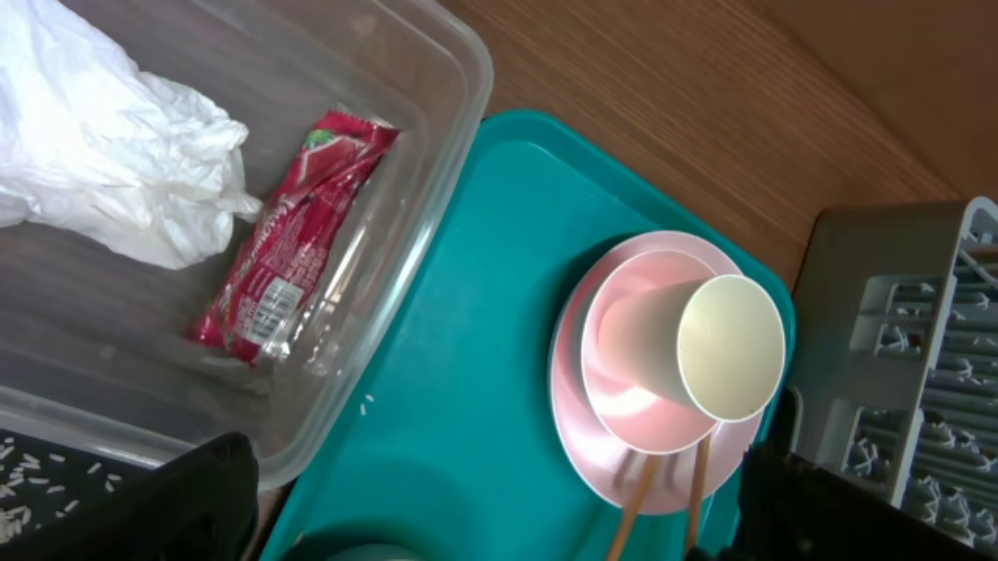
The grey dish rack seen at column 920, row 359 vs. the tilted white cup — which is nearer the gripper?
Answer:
The tilted white cup
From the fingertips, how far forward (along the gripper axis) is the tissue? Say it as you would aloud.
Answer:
Thirteen centimetres
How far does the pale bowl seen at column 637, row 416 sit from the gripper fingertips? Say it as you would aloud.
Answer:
Twenty-six centimetres
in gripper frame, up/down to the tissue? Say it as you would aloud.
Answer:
Up by three centimetres
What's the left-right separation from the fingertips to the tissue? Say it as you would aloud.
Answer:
Left by sixteen centimetres
